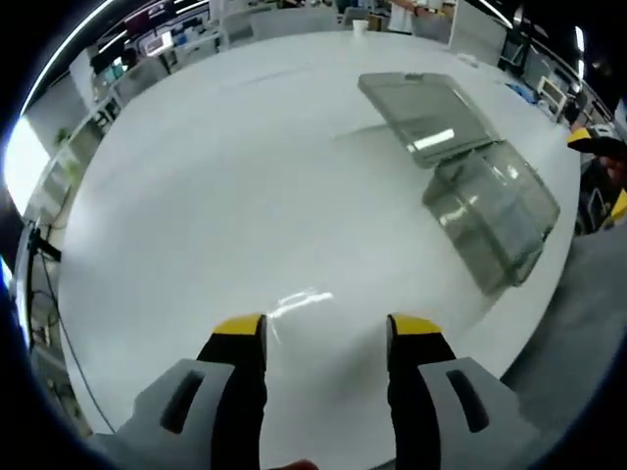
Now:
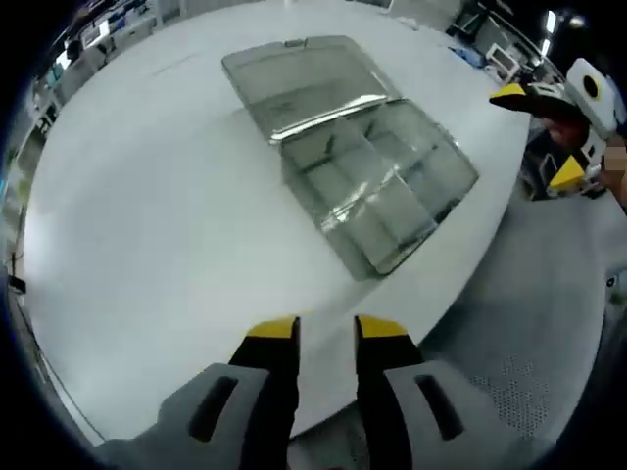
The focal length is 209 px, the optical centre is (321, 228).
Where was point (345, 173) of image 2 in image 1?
[468, 202]
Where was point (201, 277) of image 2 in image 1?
[341, 288]
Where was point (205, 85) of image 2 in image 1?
[316, 100]
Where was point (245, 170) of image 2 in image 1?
[384, 187]
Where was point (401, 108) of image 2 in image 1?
[502, 148]
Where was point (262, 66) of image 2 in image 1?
[396, 90]
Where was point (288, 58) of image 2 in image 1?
[415, 88]
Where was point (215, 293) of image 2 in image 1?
[356, 306]
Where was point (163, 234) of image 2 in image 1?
[290, 237]
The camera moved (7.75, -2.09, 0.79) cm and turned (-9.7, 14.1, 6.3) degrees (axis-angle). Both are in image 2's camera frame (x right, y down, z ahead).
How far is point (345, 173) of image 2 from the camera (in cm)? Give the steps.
In image 1: (468, 202)
Lens distortion: too large to triangulate
Depth ≈ 18.9 cm
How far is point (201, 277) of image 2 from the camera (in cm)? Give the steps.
In image 1: (341, 288)
Lens distortion: too large to triangulate
Depth ≈ 14.5 cm
